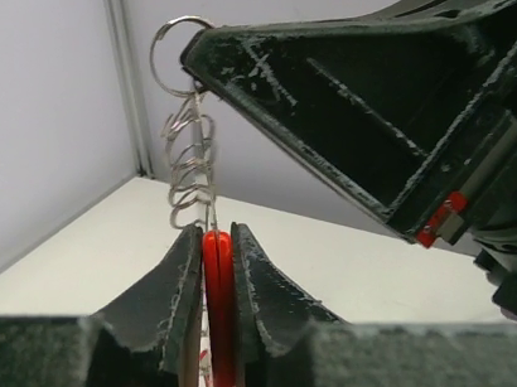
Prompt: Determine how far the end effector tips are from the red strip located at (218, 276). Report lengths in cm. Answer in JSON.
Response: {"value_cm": 2.3}

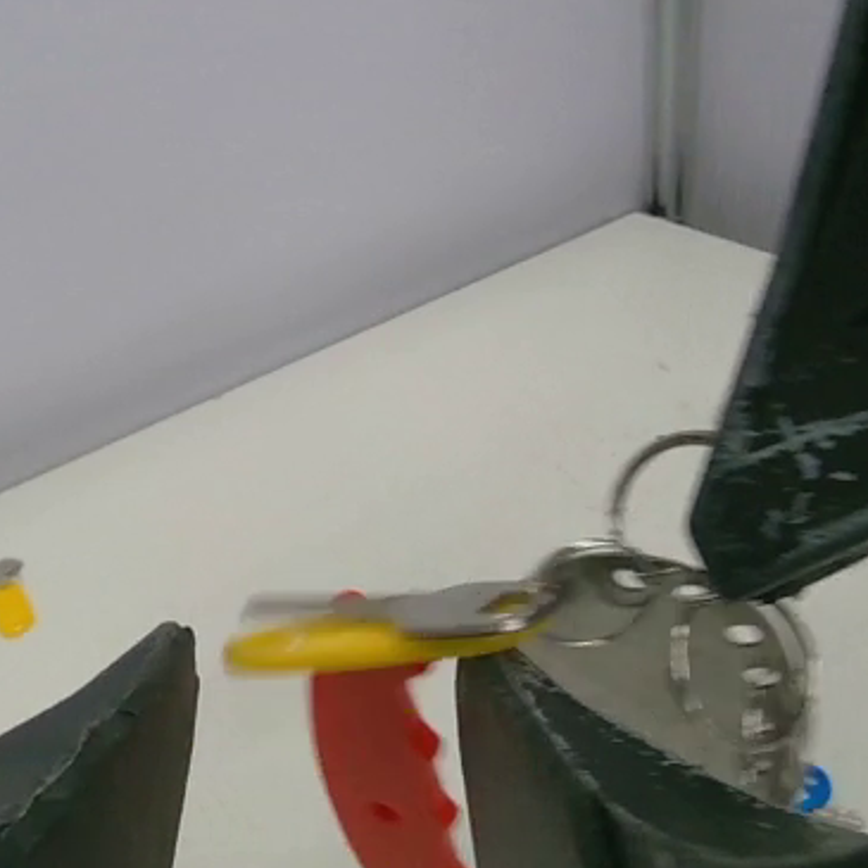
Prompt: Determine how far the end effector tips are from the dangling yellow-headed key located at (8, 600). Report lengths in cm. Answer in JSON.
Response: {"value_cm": 44.4}

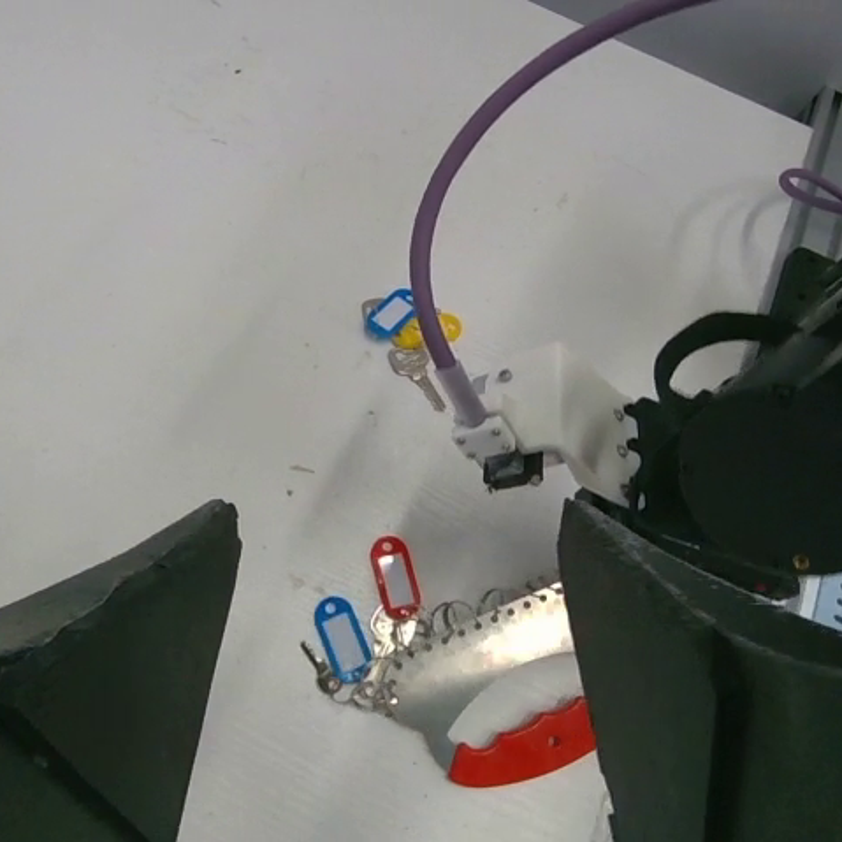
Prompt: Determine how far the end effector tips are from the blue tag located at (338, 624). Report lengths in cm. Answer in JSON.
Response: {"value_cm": 25.5}

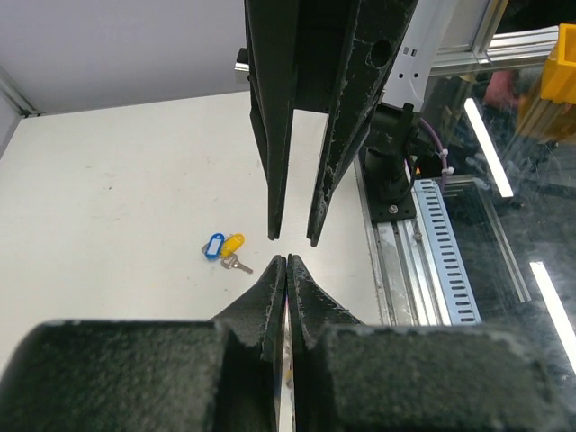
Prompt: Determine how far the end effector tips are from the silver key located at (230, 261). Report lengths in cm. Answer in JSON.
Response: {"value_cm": 39.7}

